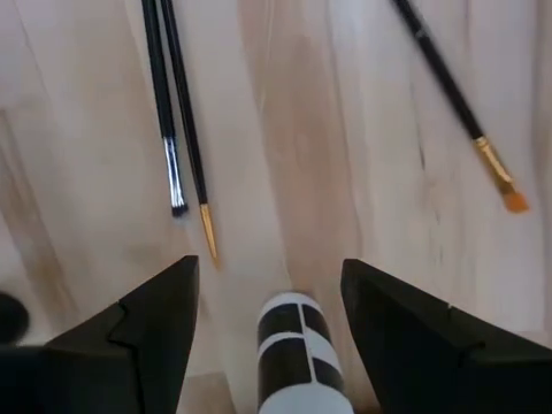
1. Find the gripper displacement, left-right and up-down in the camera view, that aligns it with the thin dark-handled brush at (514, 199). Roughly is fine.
right 11 centimetres, up 0 centimetres
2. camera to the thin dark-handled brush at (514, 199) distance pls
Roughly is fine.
17 centimetres
